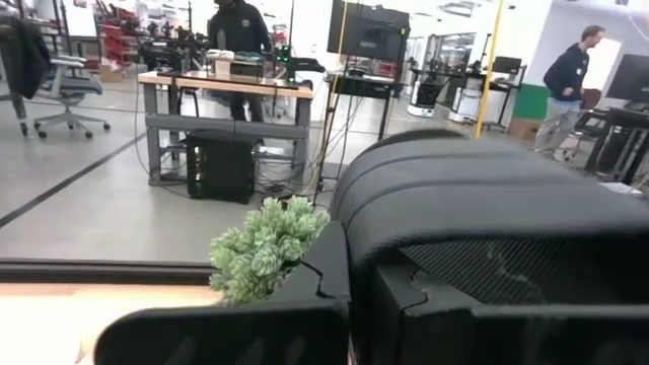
measured depth of pixel 109,173 (m)	2.7
farthest of pixel 447,70 and pixel 320,163	pixel 447,70
pixel 463,58 depth from viewpoint (m)	5.3
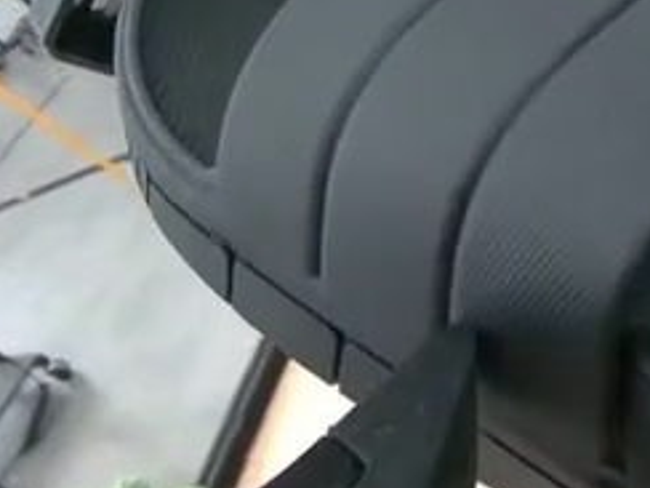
measured depth of pixel 459,28 (m)	0.1
farthest of pixel 235,30 and pixel 411,281	pixel 235,30
pixel 352,217 depth from viewpoint (m)	0.1
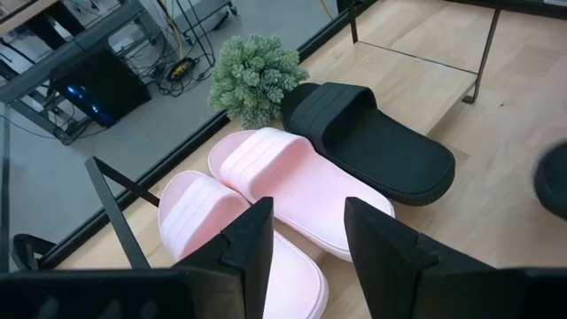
measured depth of pixel 164,82 (m)	2.5
farthest of pixel 423,240 and pixel 259,142	pixel 259,142
pixel 130,95 depth from viewpoint (m)	2.3
